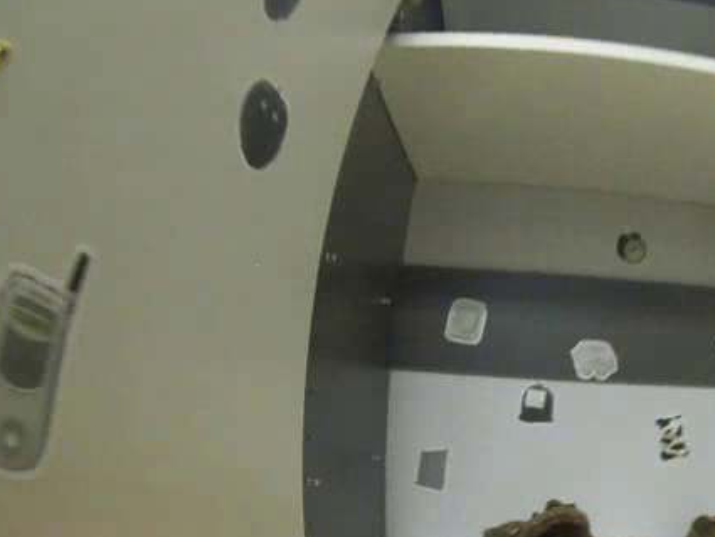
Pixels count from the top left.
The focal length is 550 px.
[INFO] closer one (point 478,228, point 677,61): Point 677,61
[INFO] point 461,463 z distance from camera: 48.1 centimeters
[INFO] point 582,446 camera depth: 44.7 centimeters
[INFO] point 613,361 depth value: 45.9 centimeters
